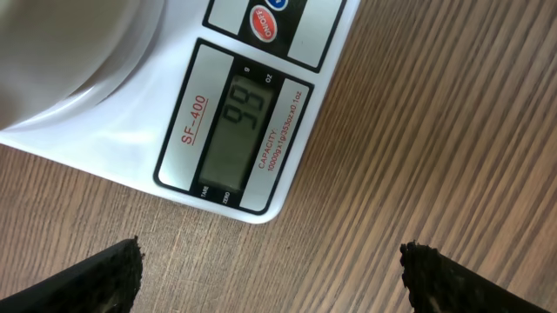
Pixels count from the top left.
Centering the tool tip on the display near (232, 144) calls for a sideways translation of 2.1 centimeters to the left.
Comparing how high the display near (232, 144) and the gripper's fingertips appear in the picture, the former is higher.
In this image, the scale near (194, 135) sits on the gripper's left.
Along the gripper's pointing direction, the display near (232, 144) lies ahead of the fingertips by 4.9 centimeters.
